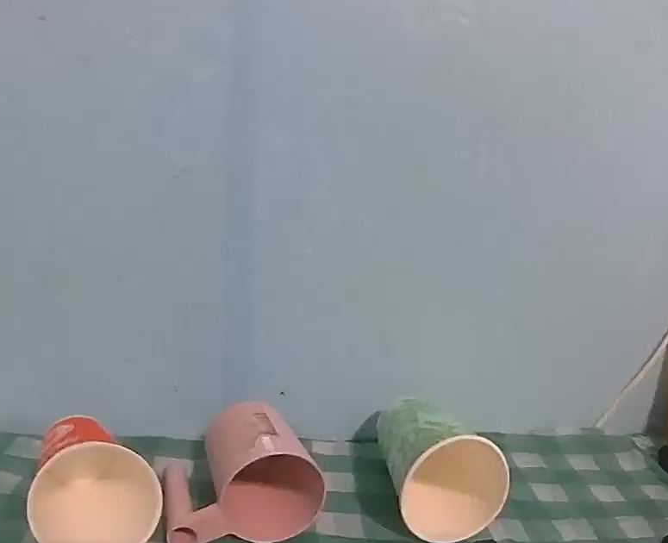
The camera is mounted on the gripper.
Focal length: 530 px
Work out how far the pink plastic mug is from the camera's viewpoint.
about 370 millimeters
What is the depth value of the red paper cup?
about 309 millimeters
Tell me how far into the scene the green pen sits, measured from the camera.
I don't see any green pen in this image.
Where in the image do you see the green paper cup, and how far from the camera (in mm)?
(444,473), 399 millimeters
